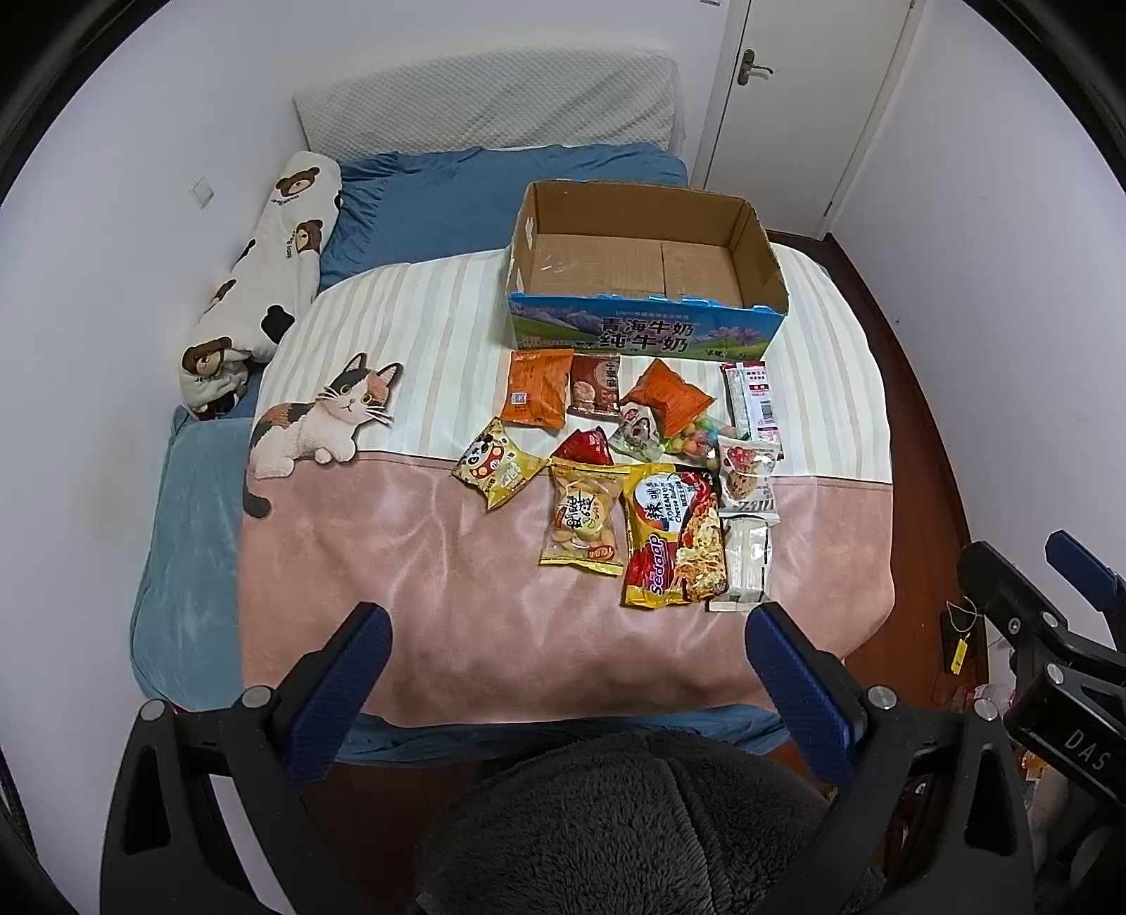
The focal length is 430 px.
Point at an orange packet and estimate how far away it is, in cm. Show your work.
Pixel: (537, 373)
Edges: (508, 382), (565, 389)
Size in pixels = sqrt((565 - 508)^2 + (389 - 382)^2) = 57 px
Physical size: about 7.2 cm
Depth = focal length * physical size / size in pixels = 430 * 7.2 / 57 = 54.3 cm
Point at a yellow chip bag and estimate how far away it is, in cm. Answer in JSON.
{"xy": [490, 465], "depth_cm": 49.3}
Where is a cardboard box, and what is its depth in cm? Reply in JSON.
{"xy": [623, 268], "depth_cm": 61.5}
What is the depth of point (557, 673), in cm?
45.2
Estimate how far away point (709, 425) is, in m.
0.521
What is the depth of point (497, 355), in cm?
55.6
